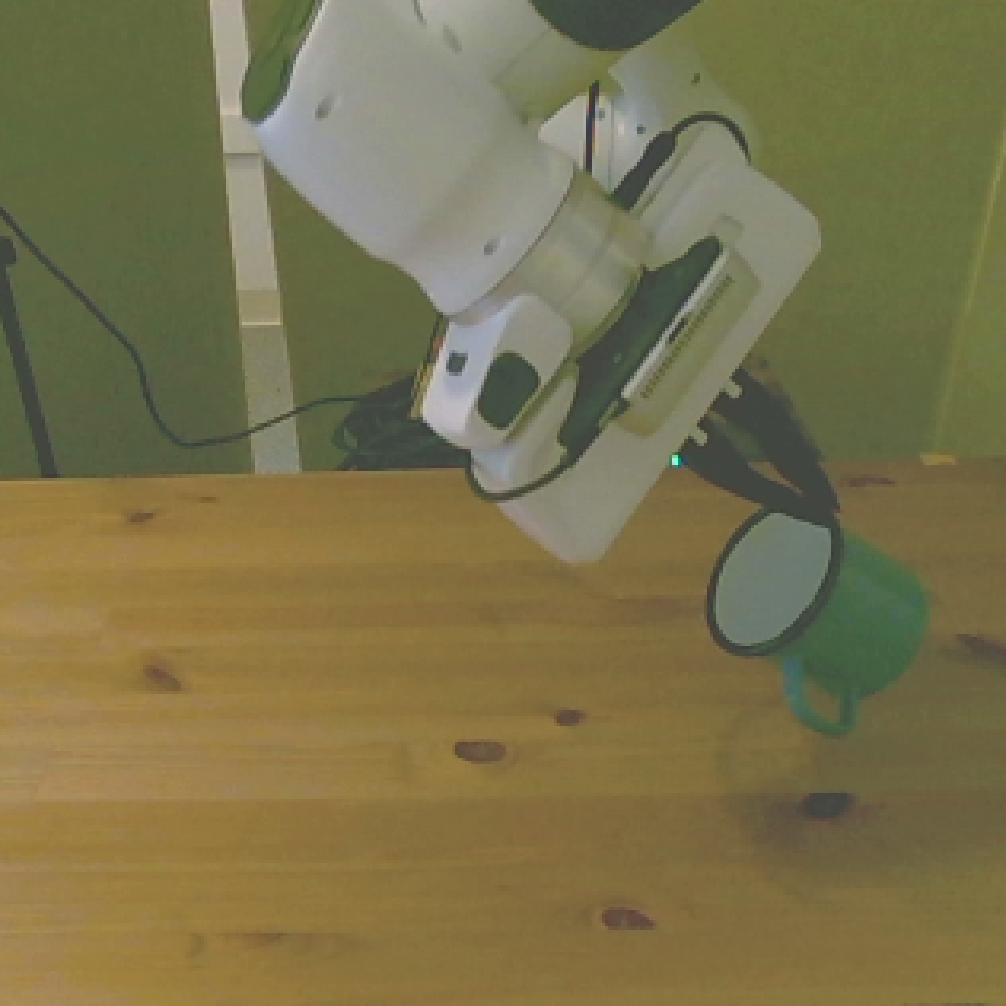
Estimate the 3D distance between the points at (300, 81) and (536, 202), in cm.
10.6
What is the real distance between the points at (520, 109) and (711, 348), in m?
0.138
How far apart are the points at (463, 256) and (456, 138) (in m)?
0.048
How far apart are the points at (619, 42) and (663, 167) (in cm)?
6.6
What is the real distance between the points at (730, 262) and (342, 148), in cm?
19.0
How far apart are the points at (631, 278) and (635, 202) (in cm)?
4.1
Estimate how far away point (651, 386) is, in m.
0.569
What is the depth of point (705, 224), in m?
0.562
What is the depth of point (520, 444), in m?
0.549
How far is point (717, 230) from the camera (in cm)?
56.5
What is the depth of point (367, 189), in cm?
50.1
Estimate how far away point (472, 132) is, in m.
0.497
